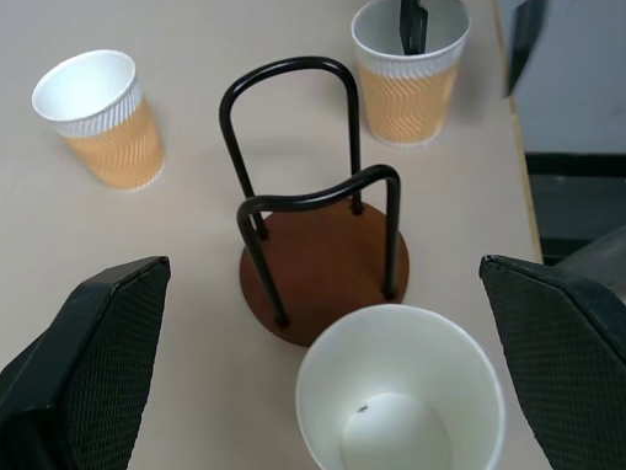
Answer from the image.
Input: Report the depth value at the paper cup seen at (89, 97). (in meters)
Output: Looks like 0.352 meters.
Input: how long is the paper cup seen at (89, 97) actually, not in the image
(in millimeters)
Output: I'd guess 100 millimeters.
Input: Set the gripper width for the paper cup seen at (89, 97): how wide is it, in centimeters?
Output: About 6.2 centimeters, judging by the image.
